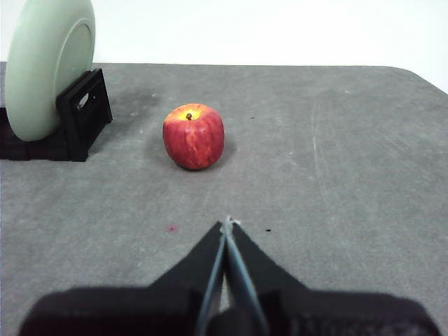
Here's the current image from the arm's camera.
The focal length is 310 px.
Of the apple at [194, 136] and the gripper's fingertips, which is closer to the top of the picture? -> The apple at [194, 136] is closer to the top edge than the gripper's fingertips.
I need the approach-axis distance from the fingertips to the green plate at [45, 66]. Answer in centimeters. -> Looks like 20.9 centimeters.
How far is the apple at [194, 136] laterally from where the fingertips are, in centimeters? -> 3.7 centimeters left to line up with the apple at [194, 136].
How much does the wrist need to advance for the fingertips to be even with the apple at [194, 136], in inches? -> 8.2 inches from the fingertips.
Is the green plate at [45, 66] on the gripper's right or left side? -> From what I can see, left.
